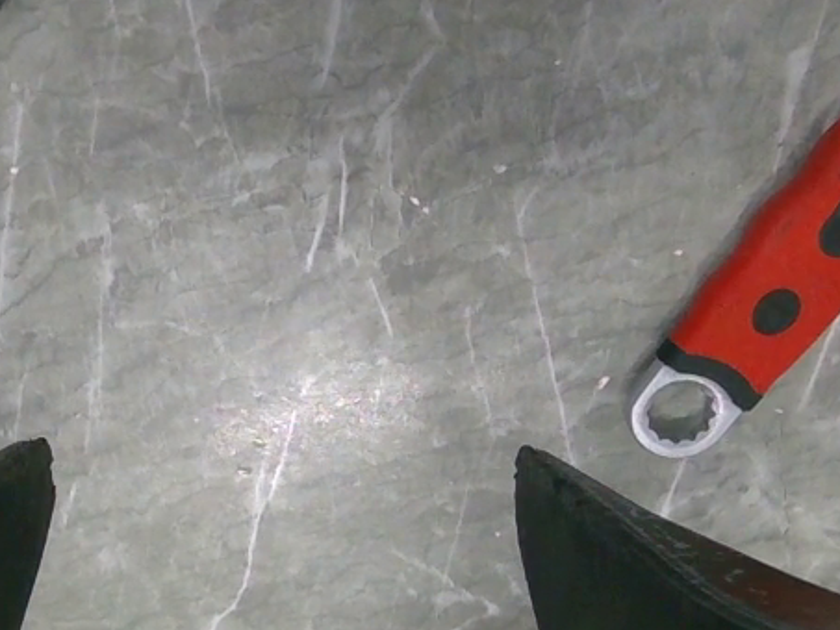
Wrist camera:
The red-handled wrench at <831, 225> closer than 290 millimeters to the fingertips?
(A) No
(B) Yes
B
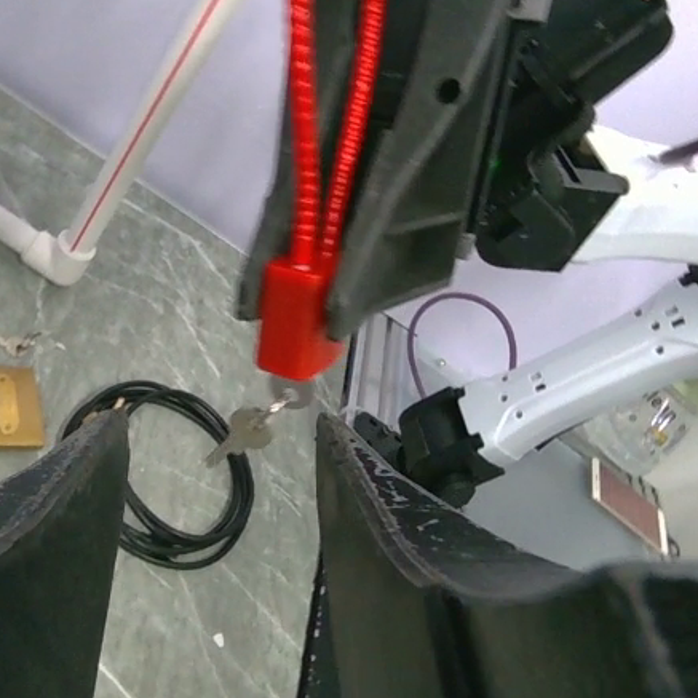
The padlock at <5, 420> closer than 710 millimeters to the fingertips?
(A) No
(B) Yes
B
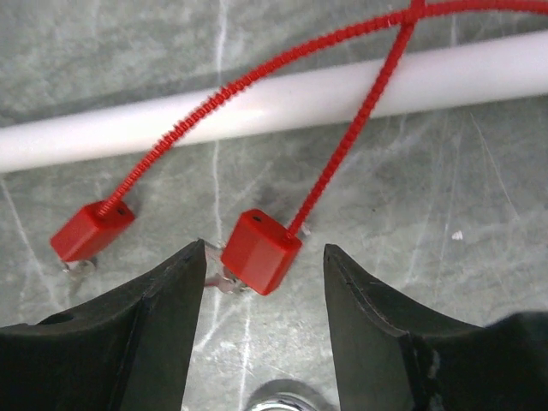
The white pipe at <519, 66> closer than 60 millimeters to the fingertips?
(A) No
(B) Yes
A
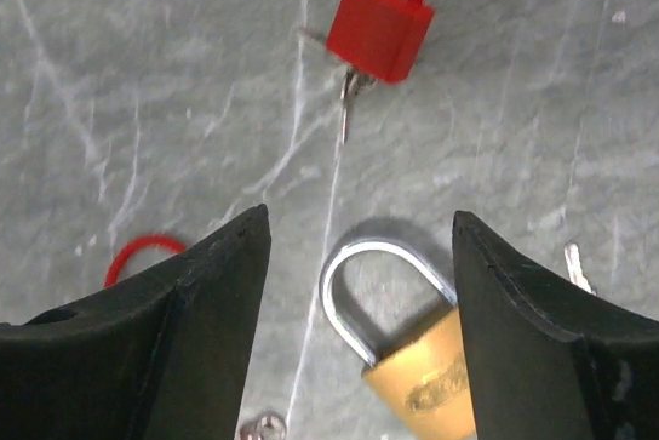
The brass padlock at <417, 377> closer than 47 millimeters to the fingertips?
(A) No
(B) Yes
A
